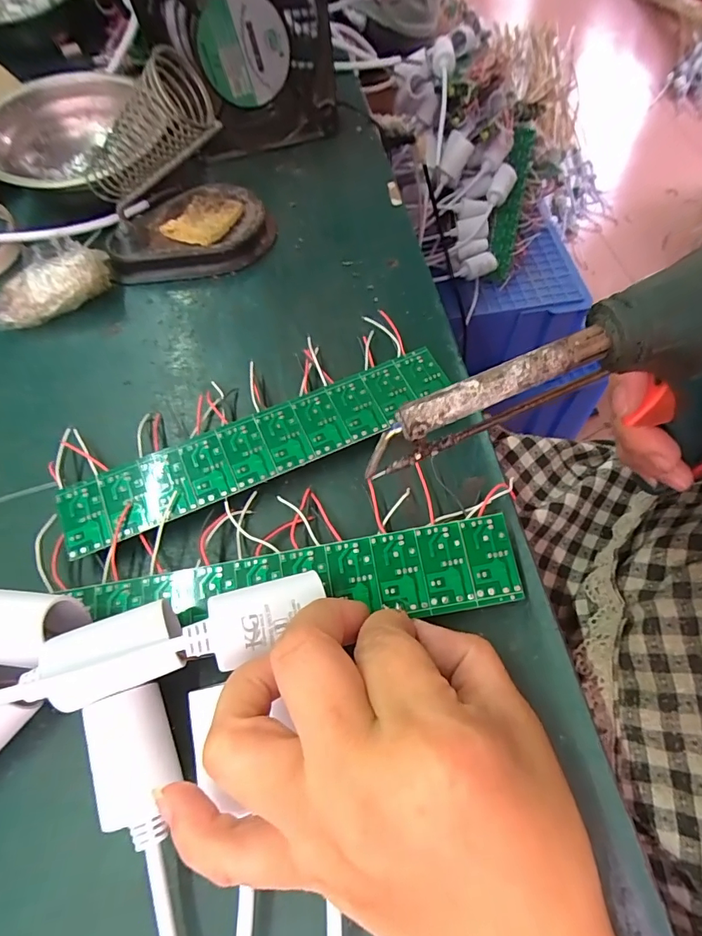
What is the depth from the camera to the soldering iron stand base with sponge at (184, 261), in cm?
30.8
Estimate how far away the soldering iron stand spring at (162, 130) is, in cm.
24.9
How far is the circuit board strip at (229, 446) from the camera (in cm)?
23.4
